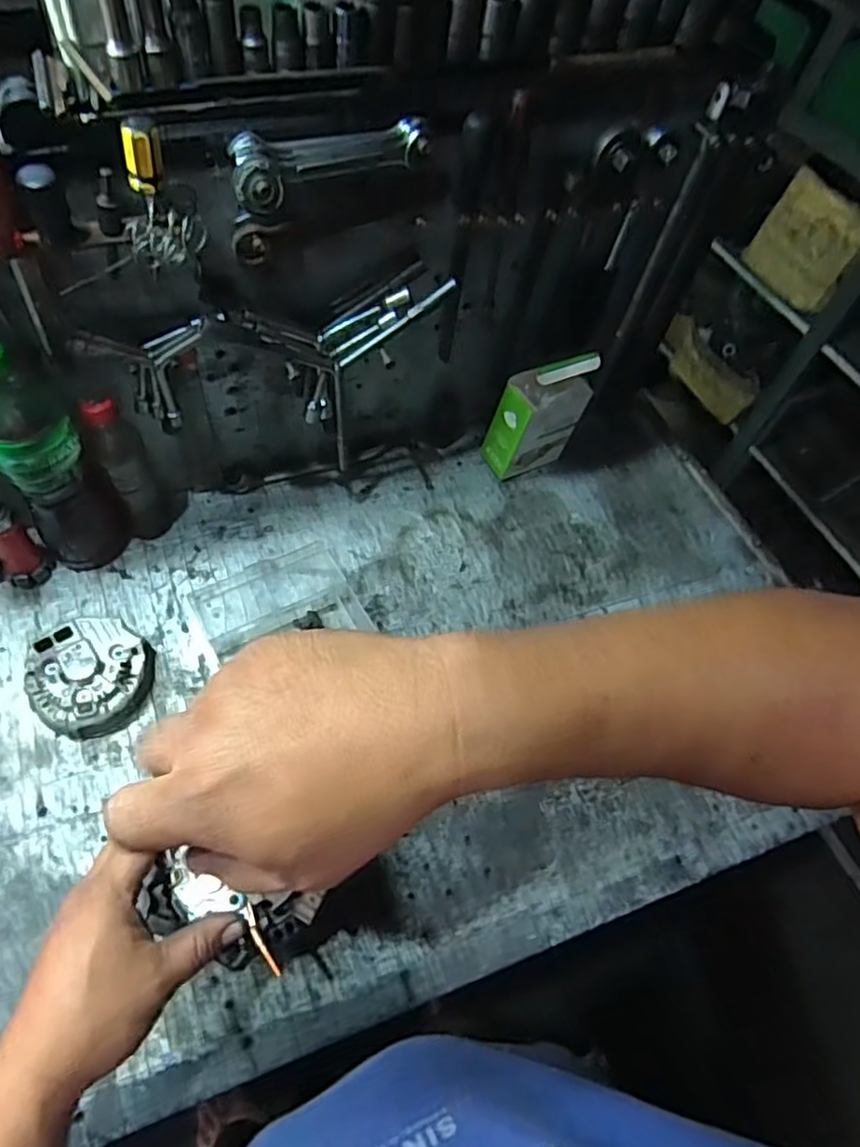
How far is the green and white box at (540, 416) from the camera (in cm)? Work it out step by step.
Edges: (568, 358), (502, 480)
True size ≈ 16.6 cm
Apparent size = √((568 - 502)² + (480 - 358)²) = 139 px
Focal length ≈ 670 px
Depth = focal length × true size / apparent size = 670 × 16.6 / 139 = 80.0 cm
